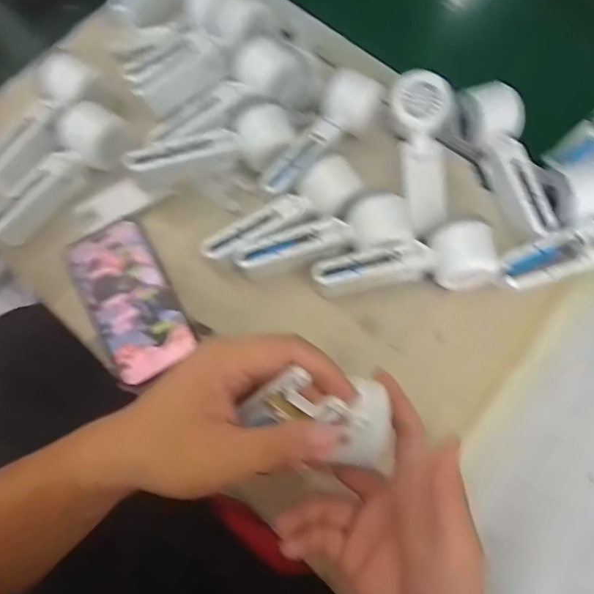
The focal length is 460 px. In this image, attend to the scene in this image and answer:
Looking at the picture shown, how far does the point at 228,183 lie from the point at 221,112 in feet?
0.230

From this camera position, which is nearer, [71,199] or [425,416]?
[425,416]

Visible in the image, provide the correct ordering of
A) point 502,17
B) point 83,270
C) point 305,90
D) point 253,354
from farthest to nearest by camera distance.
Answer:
point 502,17 > point 305,90 > point 83,270 > point 253,354

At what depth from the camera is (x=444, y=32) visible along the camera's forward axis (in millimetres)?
2018

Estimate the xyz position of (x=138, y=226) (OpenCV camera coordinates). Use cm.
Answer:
(-16.0, -7.1, 46.8)

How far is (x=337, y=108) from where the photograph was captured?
0.469 m

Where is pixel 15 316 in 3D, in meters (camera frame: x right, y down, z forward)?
(-0.321, 0.023, 0.531)

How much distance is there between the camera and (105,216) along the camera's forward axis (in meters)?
0.474

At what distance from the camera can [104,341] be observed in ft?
1.429

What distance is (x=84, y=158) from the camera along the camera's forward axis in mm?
467

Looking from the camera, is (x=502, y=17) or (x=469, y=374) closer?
(x=469, y=374)

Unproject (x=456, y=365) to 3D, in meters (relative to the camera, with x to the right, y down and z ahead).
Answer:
(0.150, 0.064, 0.428)

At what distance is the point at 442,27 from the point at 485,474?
2.172 metres

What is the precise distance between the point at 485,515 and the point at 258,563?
7.97 inches

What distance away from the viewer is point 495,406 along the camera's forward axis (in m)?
0.415

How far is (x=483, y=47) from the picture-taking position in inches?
72.29

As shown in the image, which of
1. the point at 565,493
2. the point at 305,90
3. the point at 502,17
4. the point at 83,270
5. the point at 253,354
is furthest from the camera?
the point at 502,17

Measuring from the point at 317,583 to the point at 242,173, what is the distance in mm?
392

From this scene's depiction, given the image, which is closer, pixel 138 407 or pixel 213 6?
pixel 138 407

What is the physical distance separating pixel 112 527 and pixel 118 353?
0.494 ft

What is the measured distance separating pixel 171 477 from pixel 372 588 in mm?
157

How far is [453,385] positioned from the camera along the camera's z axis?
42.2 cm

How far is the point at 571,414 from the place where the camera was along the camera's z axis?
1.334 feet
